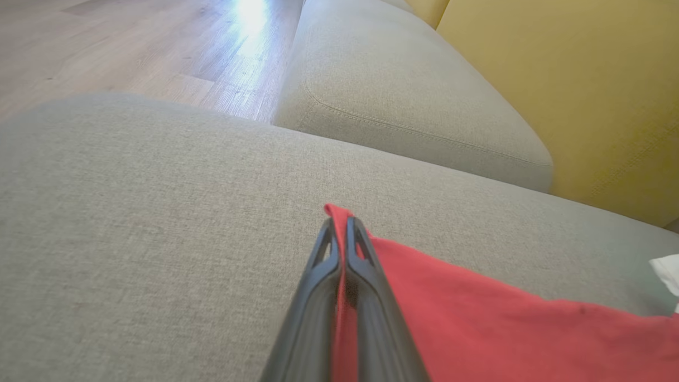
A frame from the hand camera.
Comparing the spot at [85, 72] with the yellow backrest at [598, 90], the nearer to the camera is the yellow backrest at [598, 90].
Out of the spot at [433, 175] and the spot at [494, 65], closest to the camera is the spot at [433, 175].
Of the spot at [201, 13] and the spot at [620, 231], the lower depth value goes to the spot at [620, 231].
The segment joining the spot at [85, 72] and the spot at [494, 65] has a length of 1293 millimetres.
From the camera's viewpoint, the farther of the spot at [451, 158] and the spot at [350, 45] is the spot at [350, 45].
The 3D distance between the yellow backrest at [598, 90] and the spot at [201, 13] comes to 1788 millimetres.
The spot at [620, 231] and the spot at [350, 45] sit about 556 millimetres from each other.
